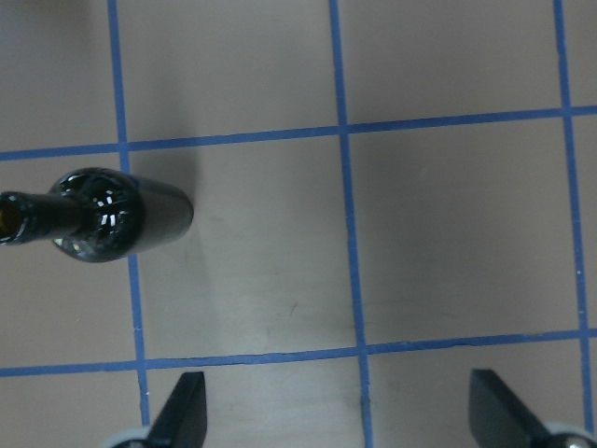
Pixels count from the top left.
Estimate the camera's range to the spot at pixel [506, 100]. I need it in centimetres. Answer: 46.2 cm
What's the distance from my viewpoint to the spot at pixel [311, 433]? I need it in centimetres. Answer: 47.0 cm
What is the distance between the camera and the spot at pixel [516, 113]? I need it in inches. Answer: 18.2 in
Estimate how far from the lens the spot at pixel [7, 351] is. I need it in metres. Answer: 0.473 m
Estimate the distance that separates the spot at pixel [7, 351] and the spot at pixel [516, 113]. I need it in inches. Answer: 24.1 in
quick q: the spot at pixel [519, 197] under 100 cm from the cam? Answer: yes
